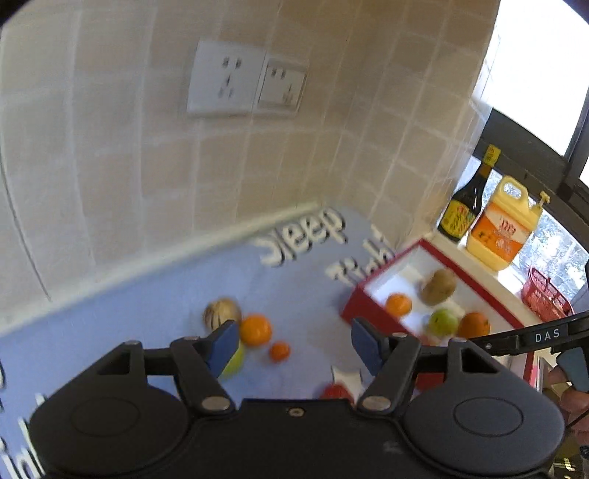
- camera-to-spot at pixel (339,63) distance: 34.8 centimetres
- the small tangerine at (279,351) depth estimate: 29.7 centimetres
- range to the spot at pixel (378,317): 32.3 centimetres
